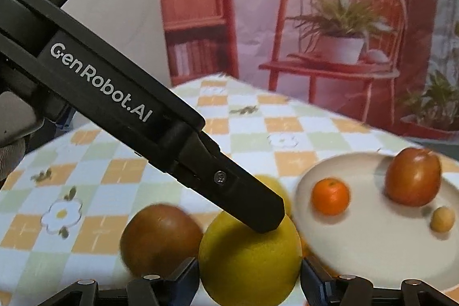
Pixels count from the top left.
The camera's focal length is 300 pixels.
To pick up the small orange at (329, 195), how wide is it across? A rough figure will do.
4 cm
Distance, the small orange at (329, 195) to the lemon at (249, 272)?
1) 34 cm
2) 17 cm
2
